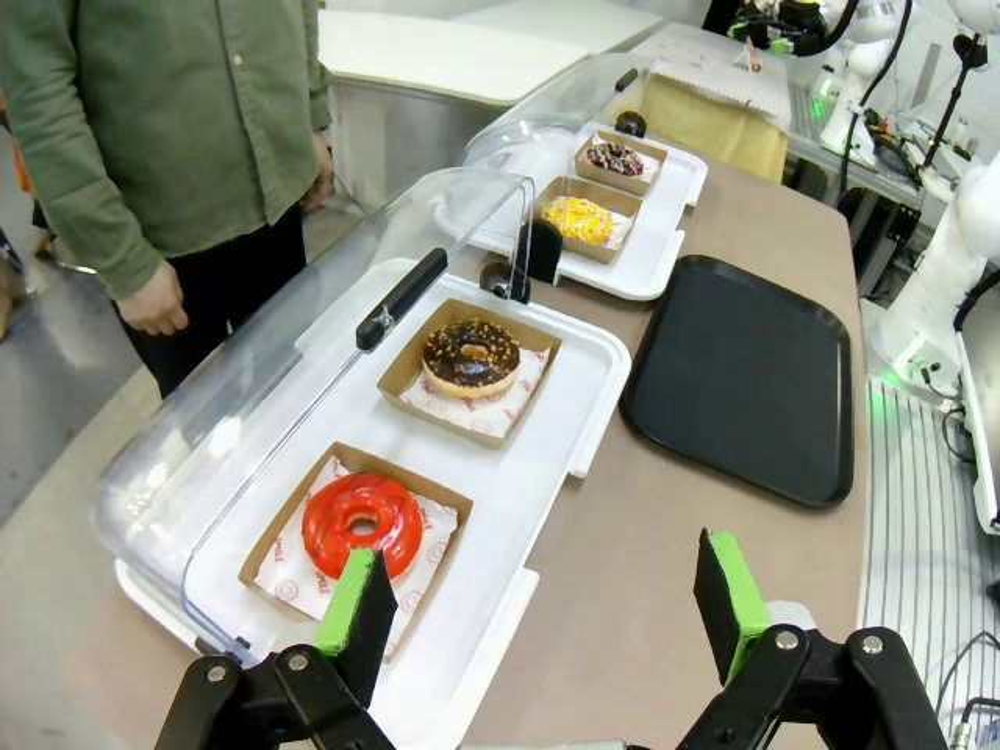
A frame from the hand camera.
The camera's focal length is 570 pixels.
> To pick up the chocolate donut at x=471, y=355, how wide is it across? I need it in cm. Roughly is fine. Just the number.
9
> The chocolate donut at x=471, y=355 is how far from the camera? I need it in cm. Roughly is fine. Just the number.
54
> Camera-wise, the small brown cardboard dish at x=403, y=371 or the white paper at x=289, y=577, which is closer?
white paper
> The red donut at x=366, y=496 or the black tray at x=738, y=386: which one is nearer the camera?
red donut
